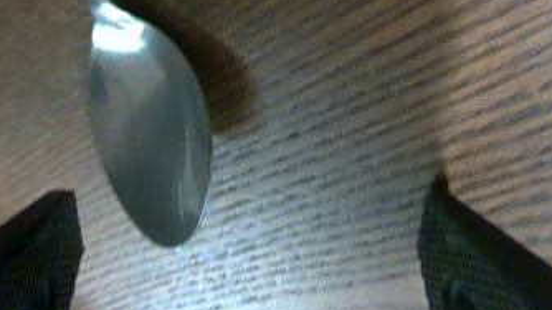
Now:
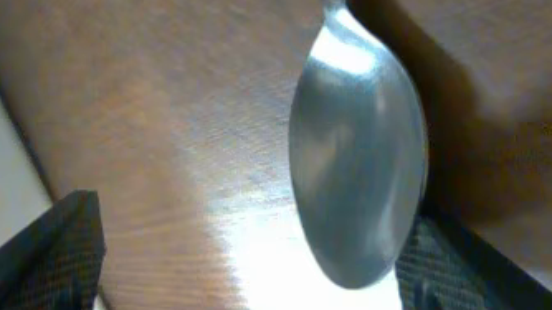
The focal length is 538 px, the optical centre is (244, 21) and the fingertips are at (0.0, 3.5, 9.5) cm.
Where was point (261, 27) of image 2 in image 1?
[25, 27]
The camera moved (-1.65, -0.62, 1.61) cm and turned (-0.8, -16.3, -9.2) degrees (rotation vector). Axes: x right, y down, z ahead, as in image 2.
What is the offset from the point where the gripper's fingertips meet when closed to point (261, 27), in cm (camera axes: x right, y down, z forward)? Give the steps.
Match in image 1: (25, 27)
Lens distortion: small
Without the rotation = (25, 27) rotated by (0.8, 16.3, 9.2) degrees = (191, -2)
Disparity in x = 191 - 261 = -70 px
Pixels from centre = 191 - 244 = -53 px
Depth = (focal length × move right - pixels from centre × move ahead) / disparity = (538 × (-1.65) - (-53) × 1.61) / (-70) = (-887.7 - (-85.33)) / (-70) = -802.37 / (-70) = 11.5 cm
Right of the camera = (x - centre x) × depth / focal length = (261 - 244) × 11.5 / 538 = 0.4 cm
Down from the camera = (y - centre y) × depth / focal length = (27 - 21) × 11.5 / 538 = 0.1 cm
Offset = (right, down, depth) - fingertips = (0.4, 0.1, 11.5) - (0.0, 3.5, 9.5) = (0.4, -3.4, 2.0) cm
Would the fingertips close on that exact spot? no
